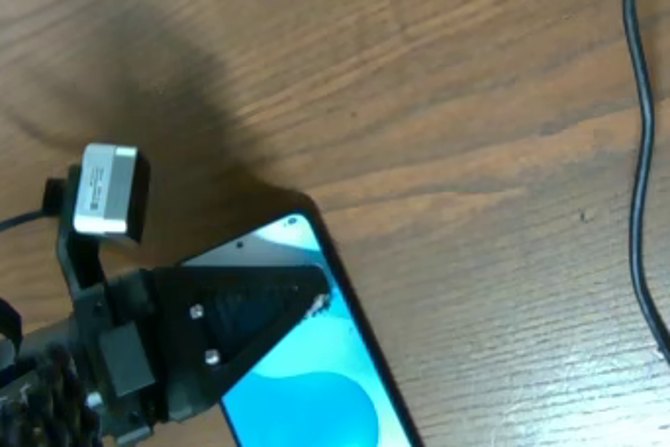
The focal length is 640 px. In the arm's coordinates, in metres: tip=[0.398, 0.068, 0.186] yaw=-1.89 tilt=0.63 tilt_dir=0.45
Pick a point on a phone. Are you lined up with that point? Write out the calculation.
Phone: at (314, 406)
Going straight down, the gripper lands at: (592, 252)
Error right in the picture ≈ -0.132 m
Error up in the picture ≈ -0.085 m
Picture right, in the arm's axes = (cos(yaw), sin(yaw)) = (cos(-1.89), sin(-1.89)) = (-0.314, -0.949)
Picture up, in the arm's axes = (-sin(yaw), cos(yaw)) = (0.949, -0.314)
Move = error right × picture right + error up × picture up = -0.132 × (-0.314, -0.949) + (-0.085) × (0.949, -0.314) = (-0.039, 0.152) m
New position = tip + move = (0.398, 0.068) + (-0.039, 0.152) = (0.359, 0.220) m
Length of the move = √((-0.039)² + 0.152²) = 0.157 m
Lined up (within 0.02 m)? 0.157 ≥ 0.02, so no
